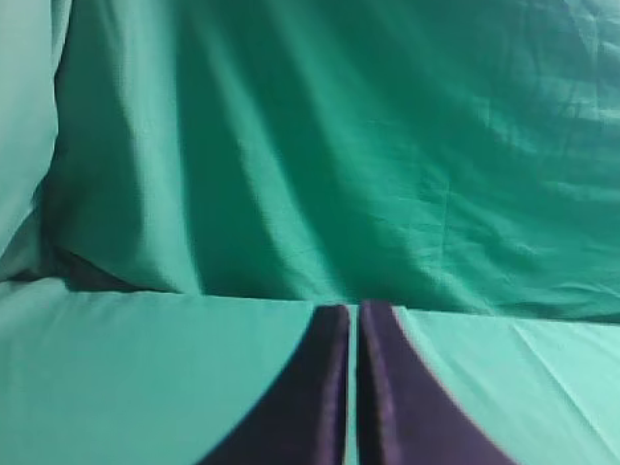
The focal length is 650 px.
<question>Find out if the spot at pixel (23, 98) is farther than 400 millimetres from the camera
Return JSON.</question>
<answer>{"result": true}</answer>
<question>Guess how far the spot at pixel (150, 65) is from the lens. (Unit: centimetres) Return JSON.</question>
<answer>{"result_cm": 69}</answer>
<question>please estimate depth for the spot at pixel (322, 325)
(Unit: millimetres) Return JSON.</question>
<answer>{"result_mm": 107}</answer>
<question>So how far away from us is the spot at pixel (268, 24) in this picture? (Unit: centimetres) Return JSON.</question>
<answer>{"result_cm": 70}</answer>
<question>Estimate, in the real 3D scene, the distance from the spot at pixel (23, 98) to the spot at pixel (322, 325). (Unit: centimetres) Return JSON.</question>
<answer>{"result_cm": 61}</answer>
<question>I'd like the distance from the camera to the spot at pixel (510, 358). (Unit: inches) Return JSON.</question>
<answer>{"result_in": 28}</answer>
